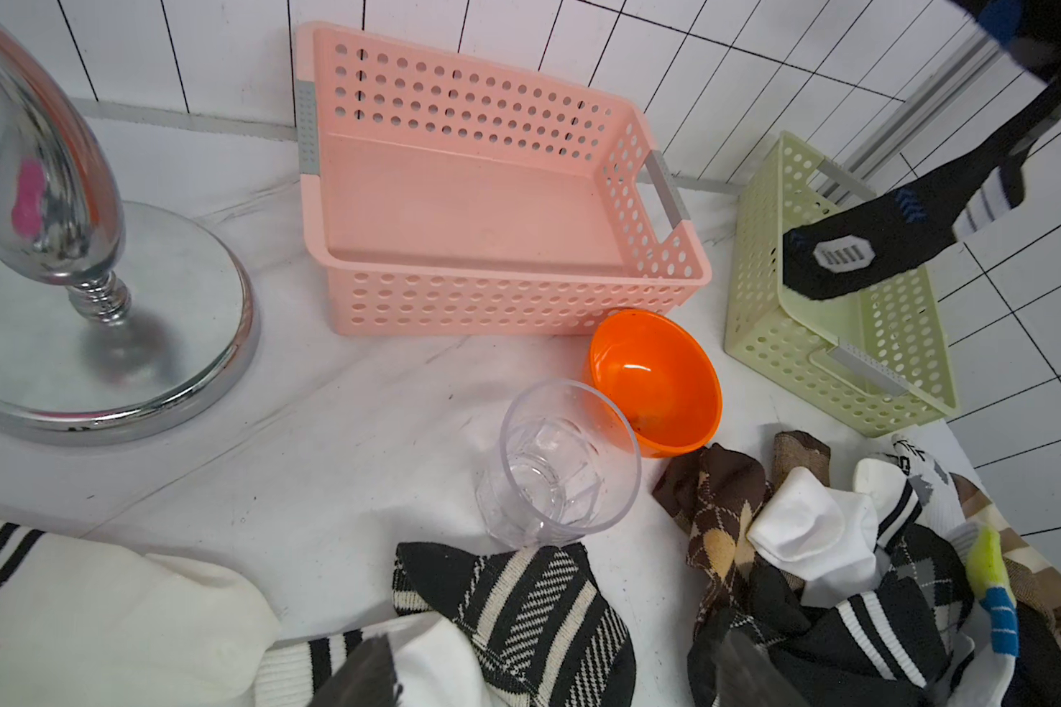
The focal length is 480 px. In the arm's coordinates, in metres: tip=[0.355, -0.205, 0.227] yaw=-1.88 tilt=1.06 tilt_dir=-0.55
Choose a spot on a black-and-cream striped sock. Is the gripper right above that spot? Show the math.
Black-and-cream striped sock: pixel (518, 613)
Where the gripper would land: (389, 679)
Offset right in the picture ≈ 0.061 m
Offset up in the picture ≈ 0.029 m
Picture right, in the arm's axes = (cos(yaw), sin(yaw)) = (cos(-1.88), sin(-1.88)) = (-0.304, -0.953)
Picture up, in the arm's axes = (-sin(yaw), cos(yaw)) = (0.953, -0.304)
Move = offset right × picture right + offset up × picture up = 0.061 × (-0.304, -0.953) + 0.029 × (0.953, -0.304) = (0.009, -0.067) m
Goal = tip + move = (0.355, -0.205) + (0.009, -0.067) = (0.364, -0.272) m
Length of the move = √(0.009² + (-0.067)²) = 0.068 m
Lined up (within 0.02 m)? 0.068 ≥ 0.02, so no
